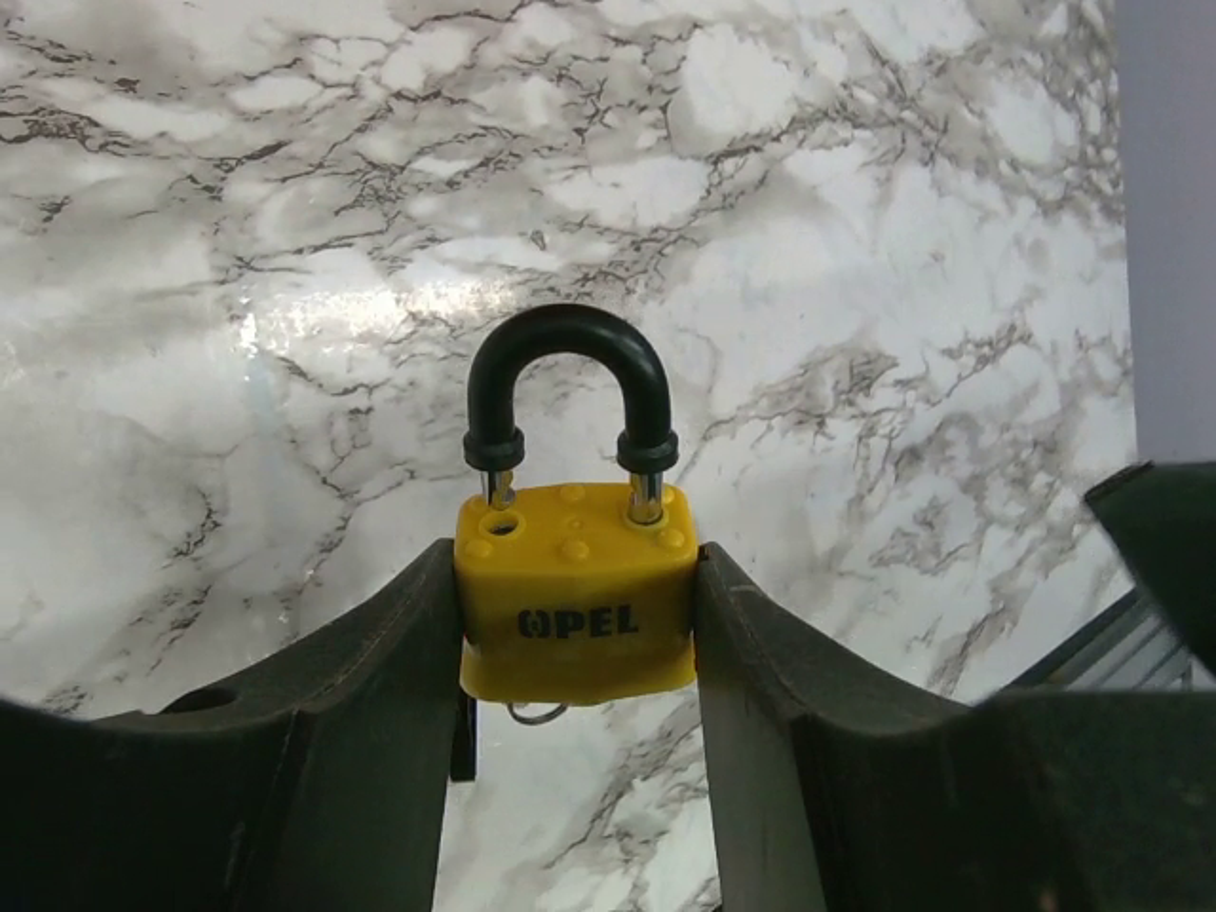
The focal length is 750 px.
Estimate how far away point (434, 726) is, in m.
0.111
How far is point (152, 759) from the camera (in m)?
0.045
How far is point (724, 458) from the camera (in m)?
0.304
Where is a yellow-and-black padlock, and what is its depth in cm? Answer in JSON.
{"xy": [572, 570], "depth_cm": 12.8}
